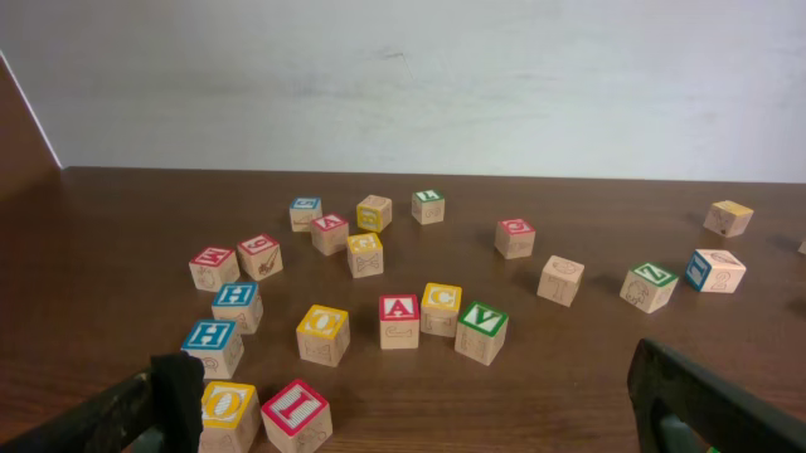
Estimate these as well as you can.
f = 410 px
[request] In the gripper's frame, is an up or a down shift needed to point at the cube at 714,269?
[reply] down
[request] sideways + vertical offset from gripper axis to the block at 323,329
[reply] 5.8 cm left, 12.6 cm down
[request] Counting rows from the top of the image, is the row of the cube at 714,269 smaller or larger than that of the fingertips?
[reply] smaller
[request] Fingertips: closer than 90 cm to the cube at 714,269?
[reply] yes
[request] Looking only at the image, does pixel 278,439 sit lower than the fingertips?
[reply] yes
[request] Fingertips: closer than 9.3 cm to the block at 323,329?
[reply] no
